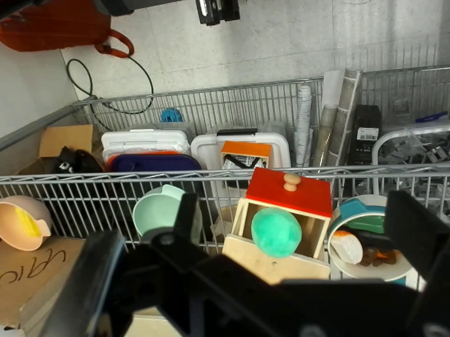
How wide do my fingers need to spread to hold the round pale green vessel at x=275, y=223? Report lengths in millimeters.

67 mm

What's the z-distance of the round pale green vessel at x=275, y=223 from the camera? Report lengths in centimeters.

42.9 cm

